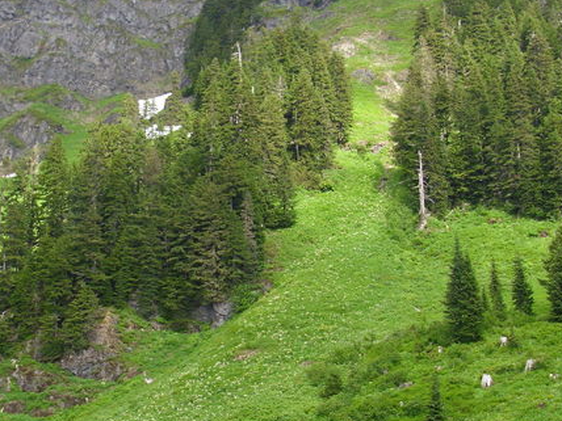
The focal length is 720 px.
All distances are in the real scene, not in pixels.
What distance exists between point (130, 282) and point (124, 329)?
17.2 feet

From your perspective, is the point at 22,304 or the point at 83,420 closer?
the point at 83,420

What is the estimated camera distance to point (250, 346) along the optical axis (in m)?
52.9

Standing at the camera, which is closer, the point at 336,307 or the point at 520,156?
the point at 336,307

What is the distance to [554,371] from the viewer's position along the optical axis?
3612 cm

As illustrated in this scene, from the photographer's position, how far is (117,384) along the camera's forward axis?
188 ft

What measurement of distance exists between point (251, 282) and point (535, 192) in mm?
30107

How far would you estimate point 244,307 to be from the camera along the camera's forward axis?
61754 mm

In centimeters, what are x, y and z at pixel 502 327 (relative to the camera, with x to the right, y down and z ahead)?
(1390, 736, 4356)

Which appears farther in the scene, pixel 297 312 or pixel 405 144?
pixel 405 144

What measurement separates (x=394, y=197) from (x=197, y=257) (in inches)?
939

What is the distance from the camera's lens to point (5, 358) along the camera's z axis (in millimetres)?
61941

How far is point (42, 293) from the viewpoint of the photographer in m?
65.5

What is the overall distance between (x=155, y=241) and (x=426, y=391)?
118 ft

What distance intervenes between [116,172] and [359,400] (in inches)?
1729

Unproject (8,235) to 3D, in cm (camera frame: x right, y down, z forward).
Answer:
(-2576, 246, 7193)

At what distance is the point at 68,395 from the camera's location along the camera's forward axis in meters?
57.1

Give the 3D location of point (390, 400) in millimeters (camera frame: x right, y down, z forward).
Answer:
(5883, 10242, 37739)

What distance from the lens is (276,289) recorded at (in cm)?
6179

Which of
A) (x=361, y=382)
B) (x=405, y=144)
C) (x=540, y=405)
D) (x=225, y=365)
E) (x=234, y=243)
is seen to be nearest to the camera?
(x=540, y=405)

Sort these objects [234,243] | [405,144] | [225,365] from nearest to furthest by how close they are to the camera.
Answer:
[225,365] → [234,243] → [405,144]

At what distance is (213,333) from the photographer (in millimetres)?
60872

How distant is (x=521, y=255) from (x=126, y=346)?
34.3 metres
